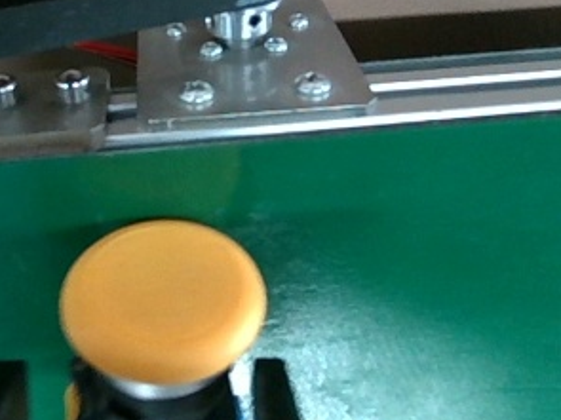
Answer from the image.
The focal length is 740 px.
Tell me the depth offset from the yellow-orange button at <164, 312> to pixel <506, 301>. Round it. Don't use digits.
four centimetres
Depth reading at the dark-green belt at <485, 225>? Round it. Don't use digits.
seventeen centimetres
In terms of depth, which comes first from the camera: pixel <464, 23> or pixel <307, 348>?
pixel <307, 348>
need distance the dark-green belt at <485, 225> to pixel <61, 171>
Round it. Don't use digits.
nine centimetres
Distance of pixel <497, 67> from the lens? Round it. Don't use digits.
seventeen centimetres
